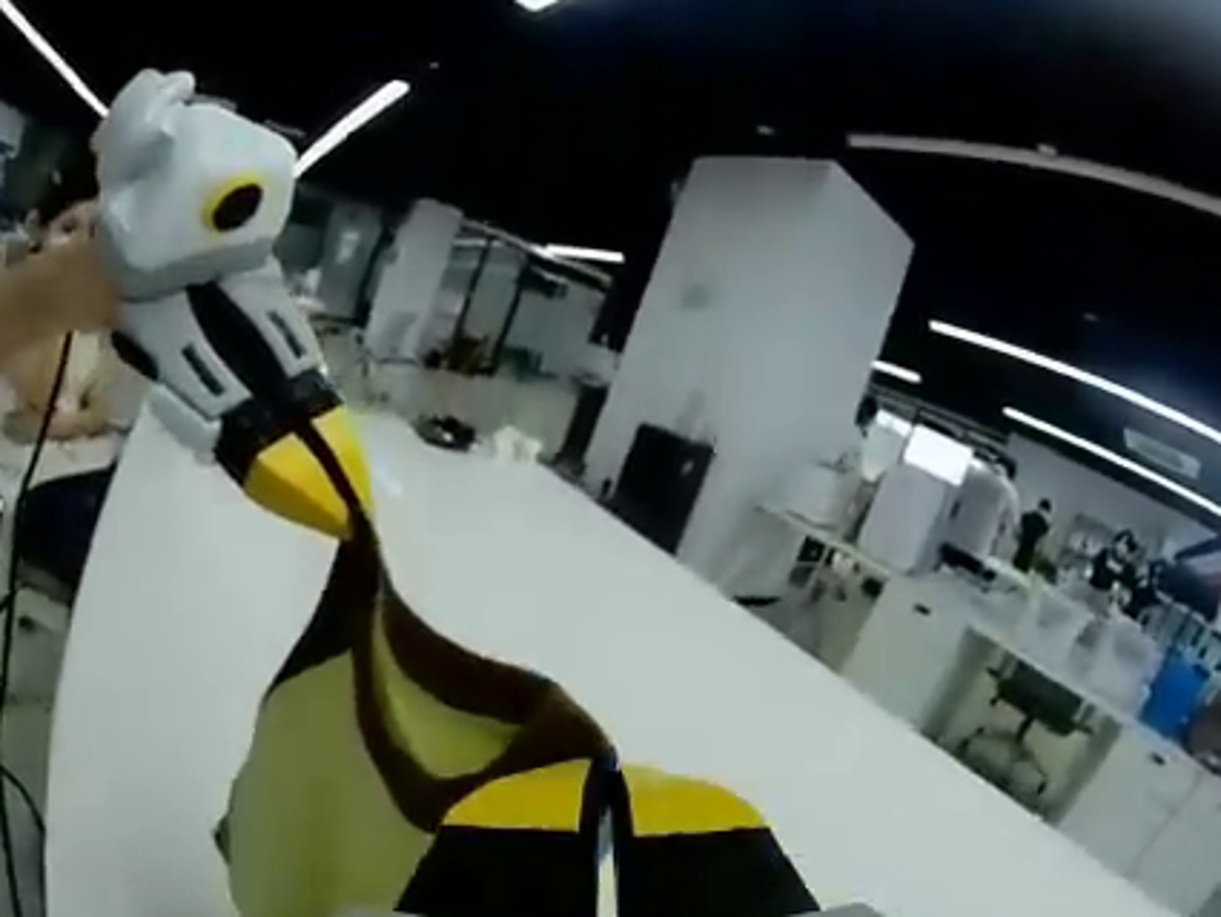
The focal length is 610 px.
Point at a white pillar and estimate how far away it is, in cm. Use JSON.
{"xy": [758, 328], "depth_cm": 293.0}
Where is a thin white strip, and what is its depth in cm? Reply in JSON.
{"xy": [1096, 454], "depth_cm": 524.4}
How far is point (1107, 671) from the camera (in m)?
1.640
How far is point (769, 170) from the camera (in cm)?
291.9
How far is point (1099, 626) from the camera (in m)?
1.707
